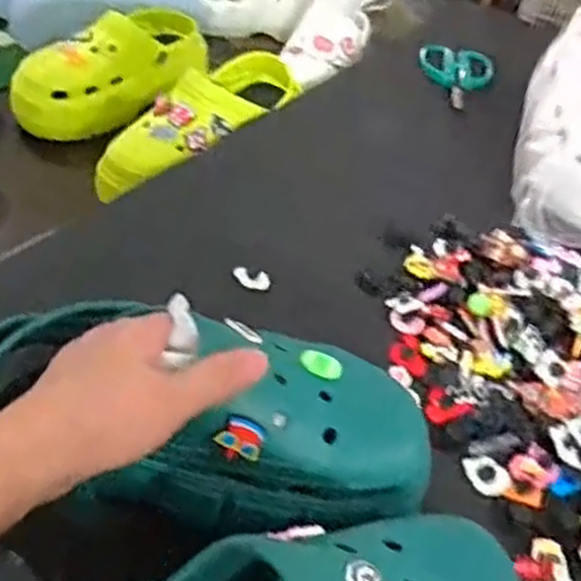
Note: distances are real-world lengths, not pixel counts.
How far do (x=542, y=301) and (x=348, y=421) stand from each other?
26.9cm

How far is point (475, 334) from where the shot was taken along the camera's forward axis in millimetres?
583

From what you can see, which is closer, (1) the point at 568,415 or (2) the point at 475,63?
(1) the point at 568,415

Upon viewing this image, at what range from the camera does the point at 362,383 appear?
16.75 inches

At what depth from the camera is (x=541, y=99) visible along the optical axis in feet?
2.485

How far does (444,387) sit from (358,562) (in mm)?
234

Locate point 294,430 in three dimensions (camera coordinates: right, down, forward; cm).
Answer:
(0.2, 7.2, 39.1)

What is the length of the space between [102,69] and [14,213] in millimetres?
204

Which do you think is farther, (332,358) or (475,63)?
(475,63)

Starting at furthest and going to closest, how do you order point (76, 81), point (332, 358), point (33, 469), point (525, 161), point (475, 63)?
point (475, 63)
point (76, 81)
point (525, 161)
point (332, 358)
point (33, 469)

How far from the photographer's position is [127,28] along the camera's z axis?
847 millimetres

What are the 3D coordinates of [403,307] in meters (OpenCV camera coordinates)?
(0.085, 0.013, 0.594)

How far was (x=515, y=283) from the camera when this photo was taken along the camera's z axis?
62.2 cm

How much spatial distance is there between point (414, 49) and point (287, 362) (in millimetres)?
646

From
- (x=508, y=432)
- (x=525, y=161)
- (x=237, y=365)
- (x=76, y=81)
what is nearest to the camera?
(x=237, y=365)

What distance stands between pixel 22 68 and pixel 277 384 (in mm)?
570

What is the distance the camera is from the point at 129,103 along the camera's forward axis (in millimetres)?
863

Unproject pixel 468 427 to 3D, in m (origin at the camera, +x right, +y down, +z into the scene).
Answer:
(0.118, 0.092, 0.522)

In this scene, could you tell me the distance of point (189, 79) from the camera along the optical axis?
0.777 metres

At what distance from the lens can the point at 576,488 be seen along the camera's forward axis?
50.2 cm

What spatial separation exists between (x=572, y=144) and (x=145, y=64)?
1.532ft

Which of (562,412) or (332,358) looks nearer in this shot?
(332,358)

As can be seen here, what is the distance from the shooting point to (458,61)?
0.898 metres
